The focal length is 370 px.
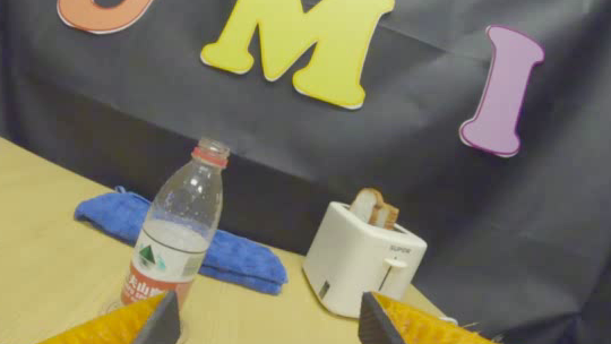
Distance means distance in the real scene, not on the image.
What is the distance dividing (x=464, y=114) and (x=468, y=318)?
51.6cm

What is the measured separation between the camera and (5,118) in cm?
71.4

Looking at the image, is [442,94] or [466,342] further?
[442,94]

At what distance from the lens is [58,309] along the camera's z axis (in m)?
0.271

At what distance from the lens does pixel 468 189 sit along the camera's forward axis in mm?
713

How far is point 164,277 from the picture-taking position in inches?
11.08

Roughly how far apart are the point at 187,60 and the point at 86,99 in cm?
26.1

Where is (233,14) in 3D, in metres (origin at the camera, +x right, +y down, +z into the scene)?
(-0.155, -0.394, 0.717)

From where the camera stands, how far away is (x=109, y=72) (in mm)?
704

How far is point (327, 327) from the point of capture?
0.478 metres

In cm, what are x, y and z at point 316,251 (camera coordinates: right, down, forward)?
(2.1, 16.8, 65.4)

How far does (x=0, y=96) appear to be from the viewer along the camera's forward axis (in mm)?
709

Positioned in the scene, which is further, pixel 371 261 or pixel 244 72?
pixel 244 72

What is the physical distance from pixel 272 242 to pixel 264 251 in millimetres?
113

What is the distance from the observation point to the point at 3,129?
0.717 m

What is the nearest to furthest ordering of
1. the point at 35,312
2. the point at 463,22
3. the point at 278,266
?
the point at 35,312
the point at 278,266
the point at 463,22

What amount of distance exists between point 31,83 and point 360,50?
81.4cm

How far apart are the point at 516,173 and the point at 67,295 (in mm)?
813

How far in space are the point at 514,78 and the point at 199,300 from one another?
74.5 cm

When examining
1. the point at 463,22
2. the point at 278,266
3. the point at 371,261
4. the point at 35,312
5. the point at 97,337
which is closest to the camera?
the point at 97,337

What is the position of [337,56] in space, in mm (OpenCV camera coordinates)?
(70, -269, 709)

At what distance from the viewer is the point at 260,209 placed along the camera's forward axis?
74.6 centimetres
